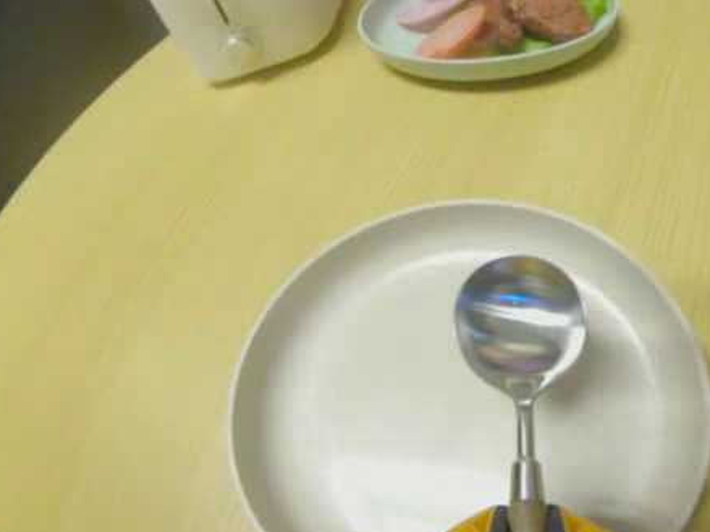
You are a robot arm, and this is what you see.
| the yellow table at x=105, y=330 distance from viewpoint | 35.7 centimeters |
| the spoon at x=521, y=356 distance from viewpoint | 15.4 centimeters |
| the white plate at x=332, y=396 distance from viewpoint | 25.3 centimeters |
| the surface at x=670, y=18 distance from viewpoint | 35.7 centimeters |
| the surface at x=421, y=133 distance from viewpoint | 34.7 centimeters |
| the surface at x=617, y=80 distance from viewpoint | 32.5 centimeters |
